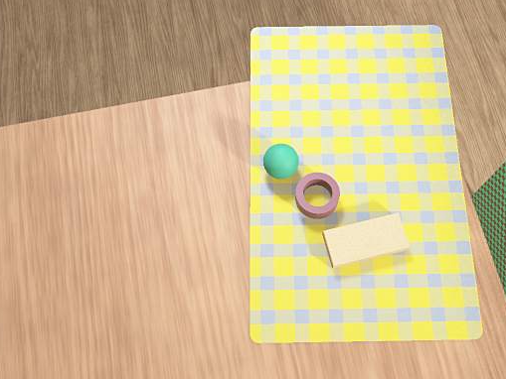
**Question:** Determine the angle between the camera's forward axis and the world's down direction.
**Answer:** 21°.

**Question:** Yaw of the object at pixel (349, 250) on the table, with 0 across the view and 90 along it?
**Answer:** 13°.

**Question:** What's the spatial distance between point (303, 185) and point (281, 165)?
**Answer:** 34mm.

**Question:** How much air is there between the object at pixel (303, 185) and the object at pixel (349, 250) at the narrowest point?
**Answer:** 18mm.

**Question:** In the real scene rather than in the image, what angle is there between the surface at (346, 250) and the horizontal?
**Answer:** 0°.

